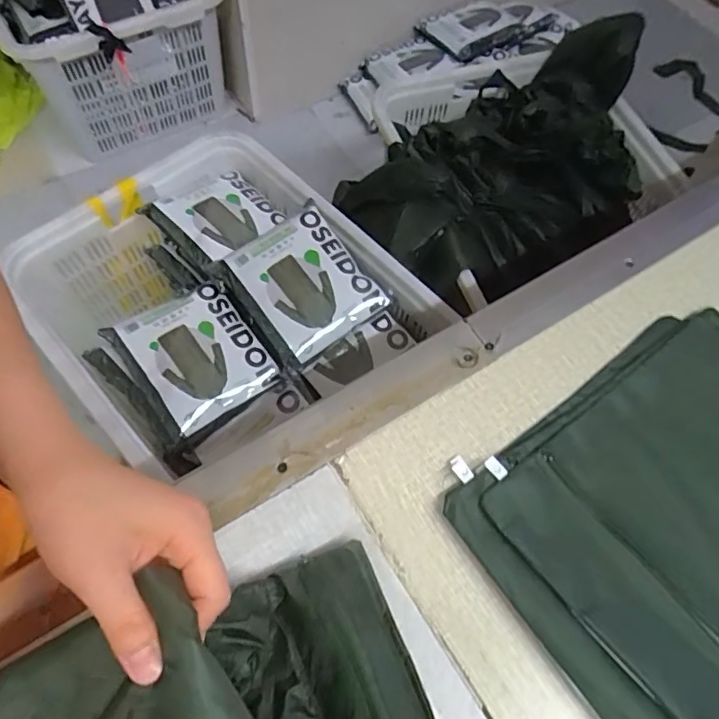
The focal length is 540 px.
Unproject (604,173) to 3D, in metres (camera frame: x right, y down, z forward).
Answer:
(0.558, -0.424, 1.227)

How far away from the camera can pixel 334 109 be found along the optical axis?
180.0cm

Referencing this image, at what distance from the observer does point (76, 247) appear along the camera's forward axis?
43.48 inches

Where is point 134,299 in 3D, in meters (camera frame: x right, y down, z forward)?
(-0.530, -0.141, 1.259)

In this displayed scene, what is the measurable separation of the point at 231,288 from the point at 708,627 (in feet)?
2.88

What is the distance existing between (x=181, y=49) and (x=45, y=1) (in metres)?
0.35

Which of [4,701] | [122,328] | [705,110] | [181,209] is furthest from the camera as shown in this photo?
[705,110]

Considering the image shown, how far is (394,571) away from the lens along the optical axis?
38.7 cm

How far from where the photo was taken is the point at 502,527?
0.39 m

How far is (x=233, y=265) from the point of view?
100.7 cm

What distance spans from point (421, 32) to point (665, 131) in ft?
3.27

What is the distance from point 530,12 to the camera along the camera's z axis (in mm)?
1803

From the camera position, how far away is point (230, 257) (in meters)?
1.02

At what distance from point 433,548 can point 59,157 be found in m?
1.72

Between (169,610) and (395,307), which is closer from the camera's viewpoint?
(169,610)

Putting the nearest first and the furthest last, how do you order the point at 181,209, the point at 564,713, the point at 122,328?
the point at 564,713
the point at 122,328
the point at 181,209

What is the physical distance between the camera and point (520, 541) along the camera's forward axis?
38.8 cm

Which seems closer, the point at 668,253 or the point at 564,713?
the point at 564,713

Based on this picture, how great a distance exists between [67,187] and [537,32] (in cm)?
163.1

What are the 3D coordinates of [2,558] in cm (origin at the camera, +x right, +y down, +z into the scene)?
(-27.1, 15.1, 40.6)

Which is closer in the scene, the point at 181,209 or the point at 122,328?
the point at 122,328

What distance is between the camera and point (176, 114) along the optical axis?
160.1 cm

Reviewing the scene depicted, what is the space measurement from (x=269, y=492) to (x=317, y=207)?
77.3 centimetres
